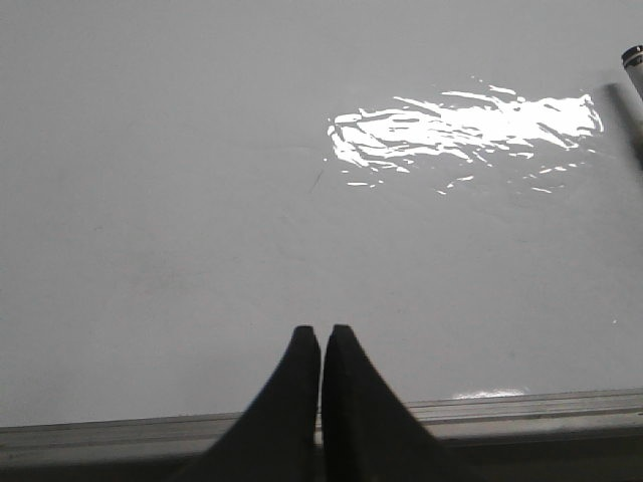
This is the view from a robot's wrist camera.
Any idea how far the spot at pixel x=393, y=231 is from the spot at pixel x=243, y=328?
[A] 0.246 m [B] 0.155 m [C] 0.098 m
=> [C] 0.098 m
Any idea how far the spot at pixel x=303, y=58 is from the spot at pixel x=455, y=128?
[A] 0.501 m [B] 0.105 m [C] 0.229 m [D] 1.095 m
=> [B] 0.105 m
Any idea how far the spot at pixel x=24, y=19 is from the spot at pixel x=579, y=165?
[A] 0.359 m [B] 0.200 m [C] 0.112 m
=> [A] 0.359 m
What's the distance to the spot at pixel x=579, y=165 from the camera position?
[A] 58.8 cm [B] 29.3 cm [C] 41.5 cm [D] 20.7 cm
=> [B] 29.3 cm
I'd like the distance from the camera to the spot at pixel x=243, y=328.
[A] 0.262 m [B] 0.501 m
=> [A] 0.262 m
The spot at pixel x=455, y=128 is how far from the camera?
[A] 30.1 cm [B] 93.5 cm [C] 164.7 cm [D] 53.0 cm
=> [A] 30.1 cm
